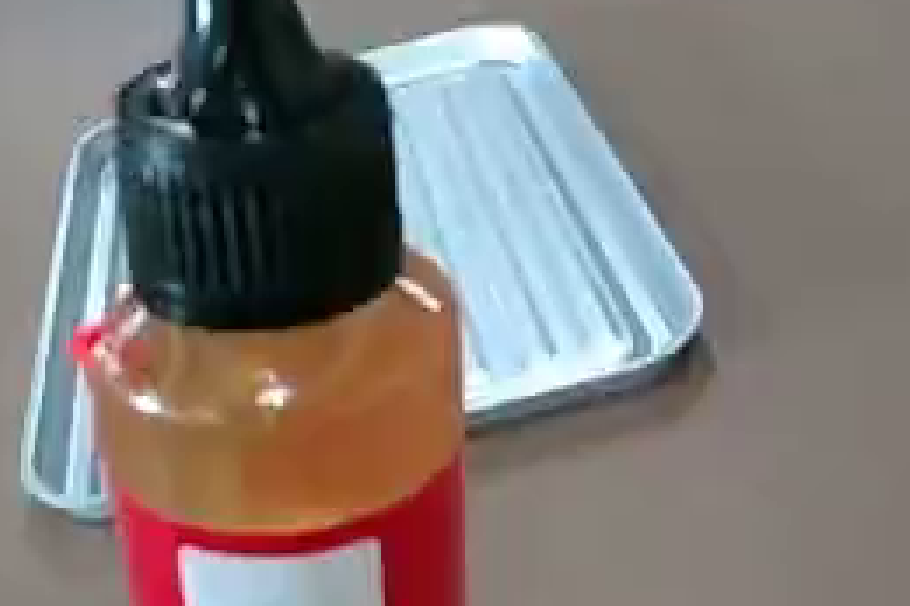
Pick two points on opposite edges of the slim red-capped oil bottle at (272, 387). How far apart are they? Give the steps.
Physical size ≈ 3.0 cm
Edge pixels: (97, 396), (461, 379)
Size in pixels = √((461 - 97)² + (396 - 379)²) = 364 px
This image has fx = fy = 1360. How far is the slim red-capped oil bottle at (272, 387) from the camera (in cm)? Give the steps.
Distance from the camera = focal length · physical size / size in pixels = 1360 · 3.0 / 364 = 11.2 cm
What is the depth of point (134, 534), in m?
0.114
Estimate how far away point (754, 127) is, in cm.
49.1
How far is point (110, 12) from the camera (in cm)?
74.1
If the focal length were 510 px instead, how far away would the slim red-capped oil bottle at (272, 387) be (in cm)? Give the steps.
Distance from the camera = focal length · physical size / size in pixels = 510 · 3.0 / 364 = 4.2 cm
